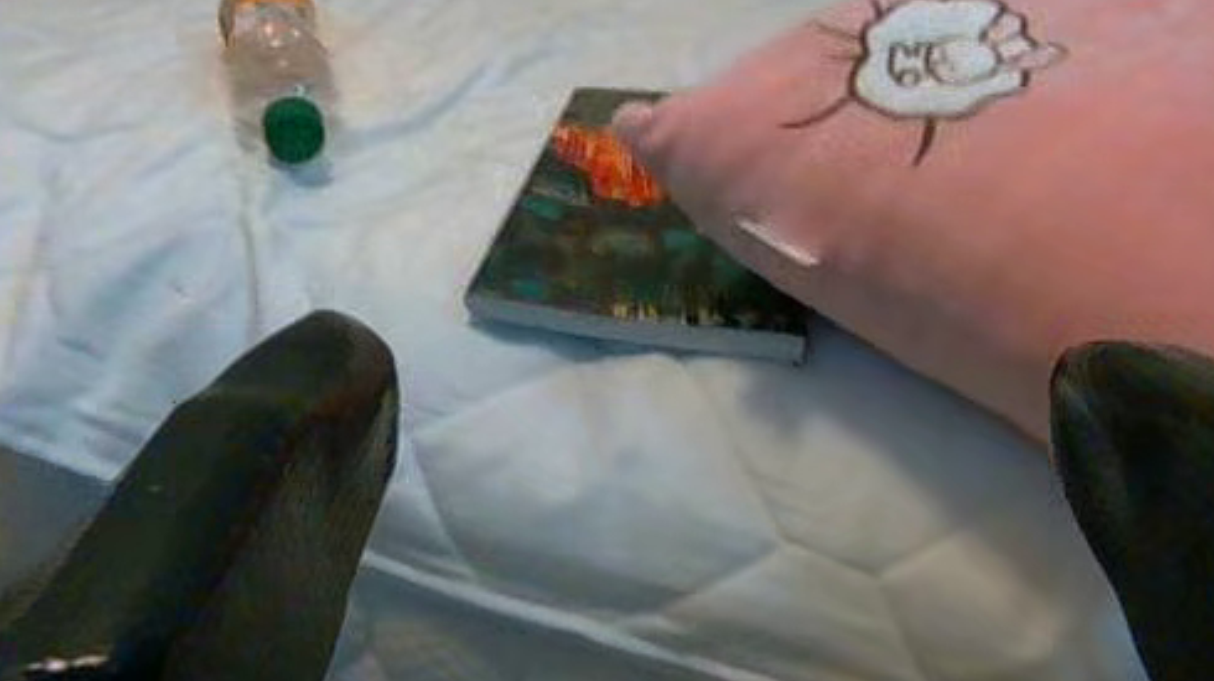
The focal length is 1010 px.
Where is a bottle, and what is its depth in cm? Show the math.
Position in the image: (273, 55)
Opposite edges: (232, 76), (325, 58)
Apparent span = sqrt((325 - 232)^2 + (76 - 58)^2) = 95 px
Real span: about 5.2 cm
Depth = focal length * real span / apparent span = 1010 * 5.2 / 95 = 55.3 cm
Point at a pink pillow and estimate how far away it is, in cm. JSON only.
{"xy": [1150, 125], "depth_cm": 31.6}
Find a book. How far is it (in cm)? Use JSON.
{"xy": [593, 258], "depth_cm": 44.1}
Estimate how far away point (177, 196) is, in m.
0.48
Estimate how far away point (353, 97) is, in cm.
58.7
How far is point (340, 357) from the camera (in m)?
0.09
